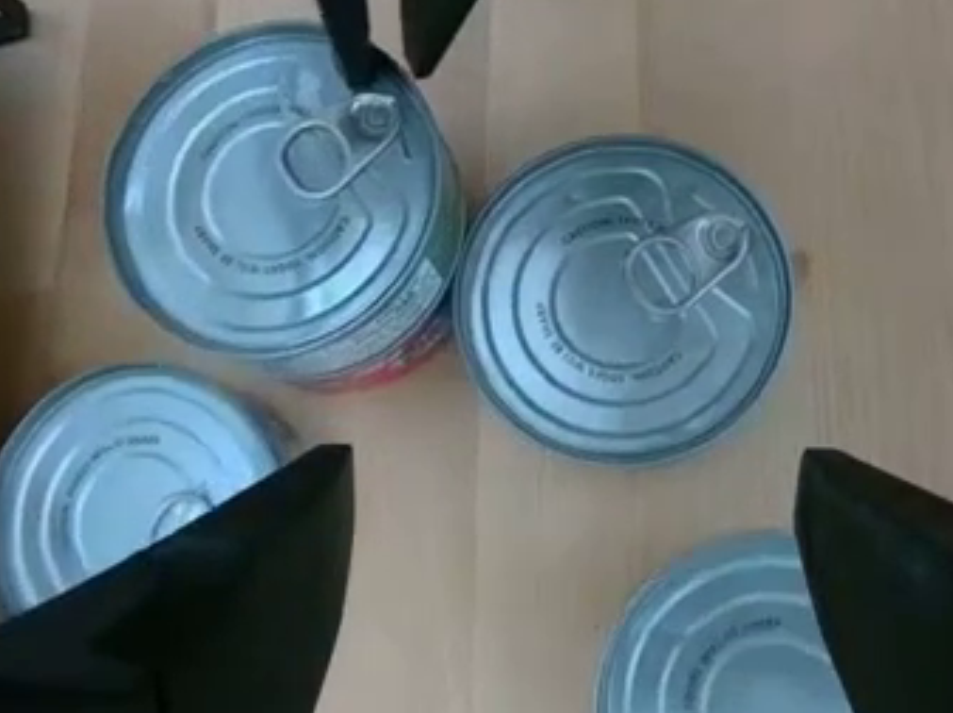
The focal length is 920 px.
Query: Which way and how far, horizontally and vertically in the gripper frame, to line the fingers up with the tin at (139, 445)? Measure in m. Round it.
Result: Left: 0.11 metres / down: 0.06 metres
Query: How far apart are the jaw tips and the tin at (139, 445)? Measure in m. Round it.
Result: 0.18 metres
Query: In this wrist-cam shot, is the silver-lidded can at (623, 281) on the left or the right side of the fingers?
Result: Right
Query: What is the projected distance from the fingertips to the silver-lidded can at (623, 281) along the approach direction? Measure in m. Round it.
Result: 0.13 metres
